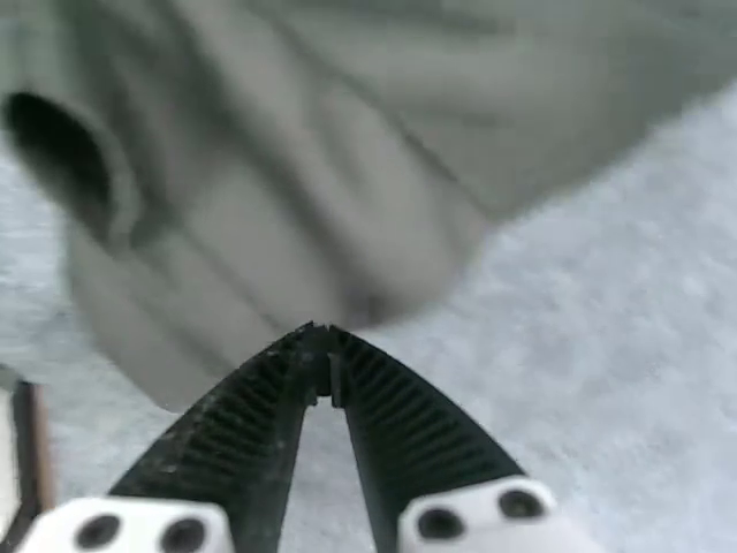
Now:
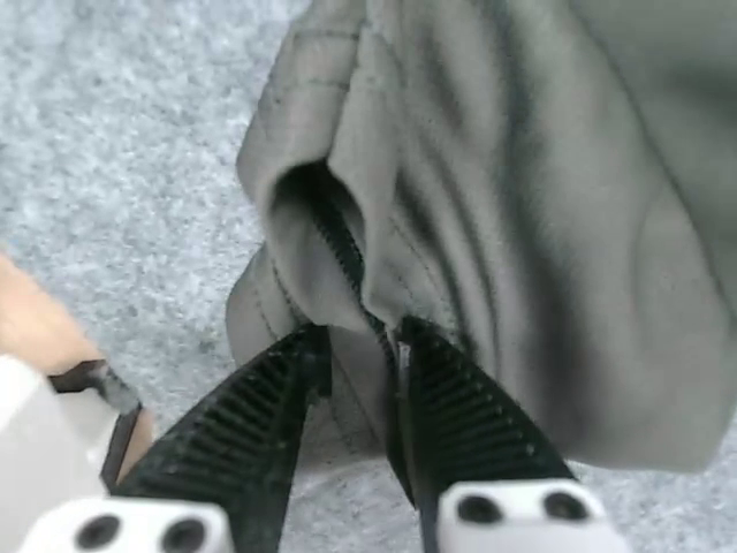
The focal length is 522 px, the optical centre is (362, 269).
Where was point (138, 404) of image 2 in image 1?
[20, 379]
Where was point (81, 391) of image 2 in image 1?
out of view
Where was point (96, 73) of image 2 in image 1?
out of view
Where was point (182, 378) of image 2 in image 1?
[52, 348]
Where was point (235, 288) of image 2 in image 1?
[63, 255]
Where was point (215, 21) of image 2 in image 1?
out of view
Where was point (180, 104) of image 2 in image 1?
out of view
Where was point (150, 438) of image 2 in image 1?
[46, 409]
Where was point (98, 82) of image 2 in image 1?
out of view
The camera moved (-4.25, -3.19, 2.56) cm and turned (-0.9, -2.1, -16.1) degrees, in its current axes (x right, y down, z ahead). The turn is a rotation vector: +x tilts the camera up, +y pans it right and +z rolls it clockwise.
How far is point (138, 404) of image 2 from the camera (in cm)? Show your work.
Same point in image 1: (20, 379)
Lens distortion: small
Corrected for the turn = (20, 379) rotated by (0.9, 2.1, 16.1) degrees = (32, 274)
Disparity in y = 274 - 404 = -130 px
Pixels from centre = 274 - 269 = 5 px
Depth = (focal length * move down - pixels from centre * move ahead) / disparity = (522 * (-3.19) - 5 * 2.56) / (-130) = (-1665.18 - 12.8) / (-130) = -1677.98 / (-130) = 12.9 cm
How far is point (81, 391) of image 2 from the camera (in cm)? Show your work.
Same point in image 1: out of view, so can't triangulate
Depth: about 13.0 cm
